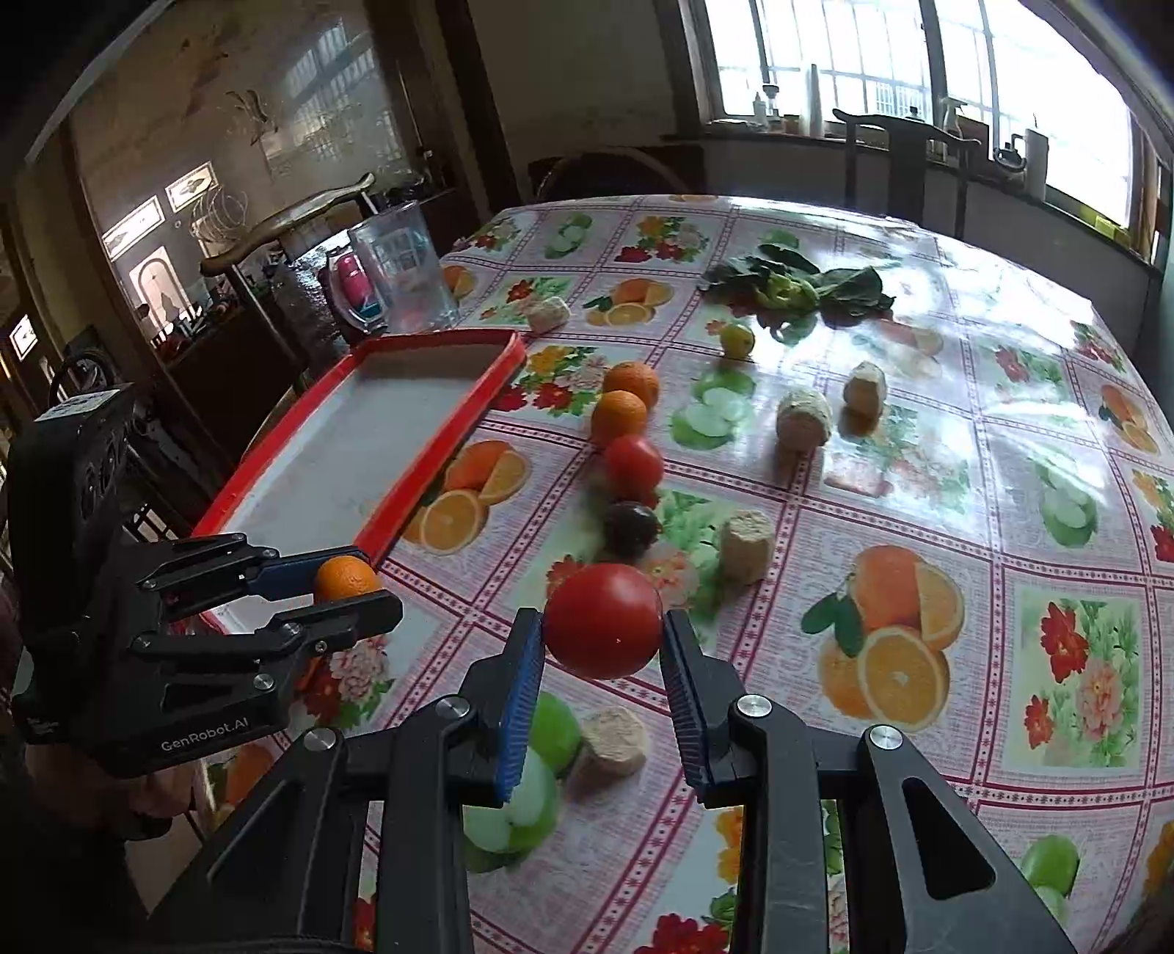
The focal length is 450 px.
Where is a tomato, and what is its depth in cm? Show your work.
Position in the image: (601, 621)
Opposite edges: (543, 621), (660, 621)
Size in the image = 660 − 543 = 117 px
Real size ≈ 3.0 cm
Depth = focal length × real size ÷ size in the image = 450 × 3.0 ÷ 117 = 11.5 cm
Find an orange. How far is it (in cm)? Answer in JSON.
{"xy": [902, 674], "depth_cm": 14.2}
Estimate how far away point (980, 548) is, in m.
0.164
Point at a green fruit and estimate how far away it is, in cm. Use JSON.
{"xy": [556, 737], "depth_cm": 15.6}
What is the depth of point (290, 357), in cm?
64.8
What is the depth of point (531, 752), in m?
0.153
